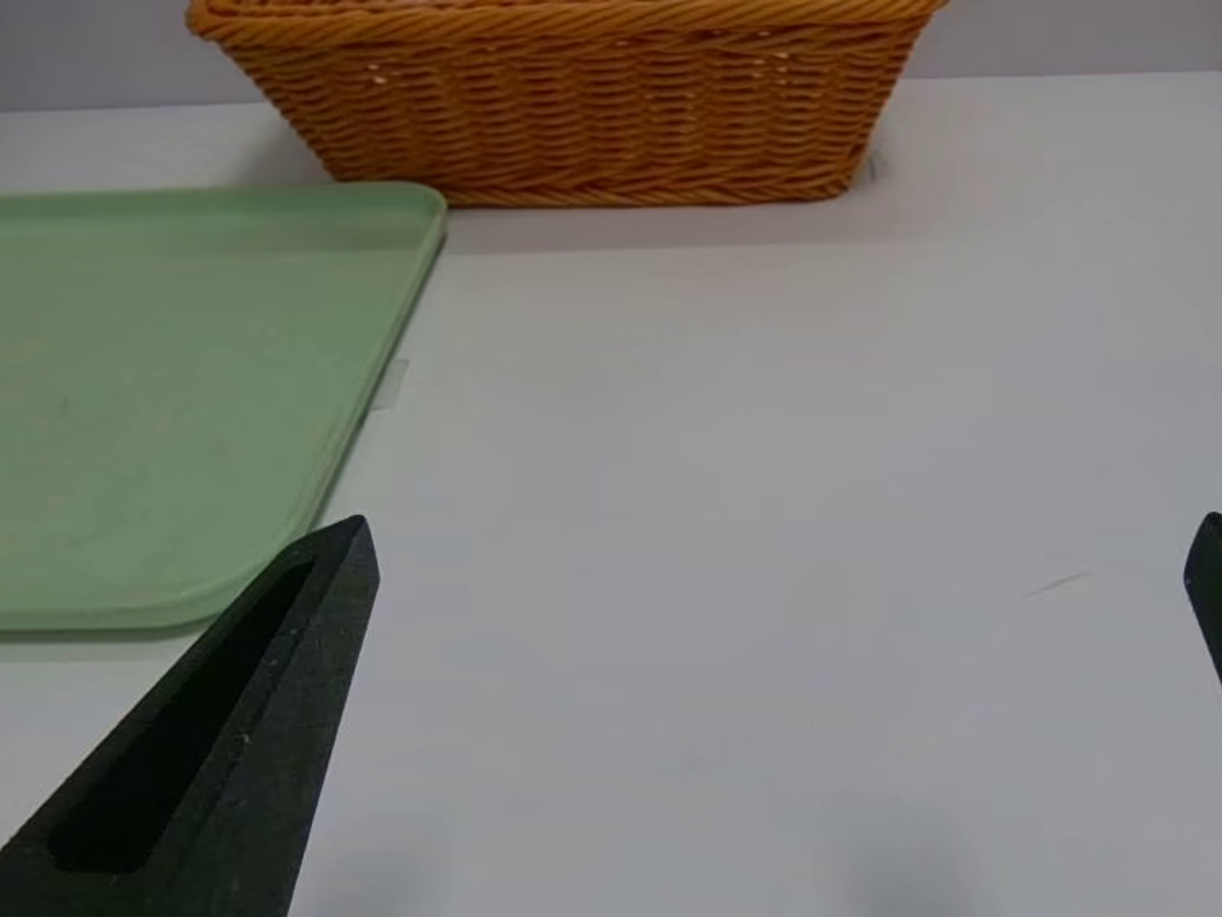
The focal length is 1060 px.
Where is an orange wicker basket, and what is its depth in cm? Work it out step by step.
Position in the image: (500, 100)
Endpoints: (273, 102), (884, 102)
Apparent size = 884 - 273 = 611 px
True size ≈ 24.4 cm
Distance = focal length · true size / apparent size = 1060 · 24.4 / 611 = 42.3 cm
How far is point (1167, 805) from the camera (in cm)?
21.7
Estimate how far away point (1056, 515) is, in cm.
29.0
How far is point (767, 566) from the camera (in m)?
0.278
